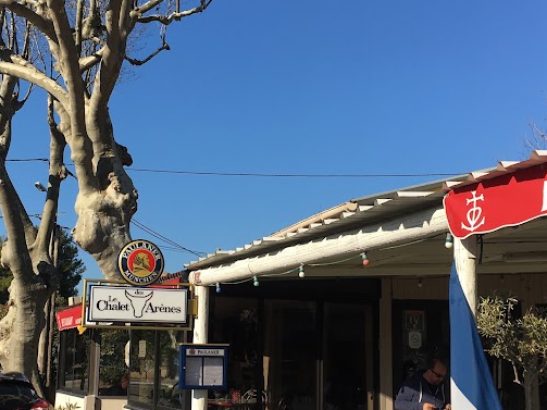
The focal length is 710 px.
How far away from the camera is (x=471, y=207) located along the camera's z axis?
4264mm

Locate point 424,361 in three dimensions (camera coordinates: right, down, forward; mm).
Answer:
(1890, 1965, 8914)

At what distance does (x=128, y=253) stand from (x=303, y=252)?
9.07ft

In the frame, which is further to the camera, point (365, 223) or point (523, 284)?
point (523, 284)

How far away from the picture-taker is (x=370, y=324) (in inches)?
357

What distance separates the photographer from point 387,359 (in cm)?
889

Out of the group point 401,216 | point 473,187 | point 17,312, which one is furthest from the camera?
point 17,312

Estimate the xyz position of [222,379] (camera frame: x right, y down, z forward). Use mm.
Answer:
(-576, 1958, 7888)

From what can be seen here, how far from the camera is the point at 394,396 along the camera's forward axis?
8.71m

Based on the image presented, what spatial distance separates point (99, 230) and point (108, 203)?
0.49 meters

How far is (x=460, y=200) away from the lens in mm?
4338

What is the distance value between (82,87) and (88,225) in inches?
90.9

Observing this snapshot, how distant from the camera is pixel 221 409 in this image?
8279 millimetres

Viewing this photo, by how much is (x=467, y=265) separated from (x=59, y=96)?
31.4 ft

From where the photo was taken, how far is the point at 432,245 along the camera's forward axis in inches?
235

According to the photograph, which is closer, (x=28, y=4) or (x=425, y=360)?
(x=425, y=360)

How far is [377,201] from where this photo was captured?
482 cm

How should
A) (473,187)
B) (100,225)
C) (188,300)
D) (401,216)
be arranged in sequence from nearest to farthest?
1. (473,187)
2. (401,216)
3. (188,300)
4. (100,225)

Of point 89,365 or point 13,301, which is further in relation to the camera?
point 13,301

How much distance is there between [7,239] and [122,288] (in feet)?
25.8

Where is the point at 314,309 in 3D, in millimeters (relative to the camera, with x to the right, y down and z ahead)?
(517, 1316, 8919)

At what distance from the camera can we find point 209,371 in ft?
25.8

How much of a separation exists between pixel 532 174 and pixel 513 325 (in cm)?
129
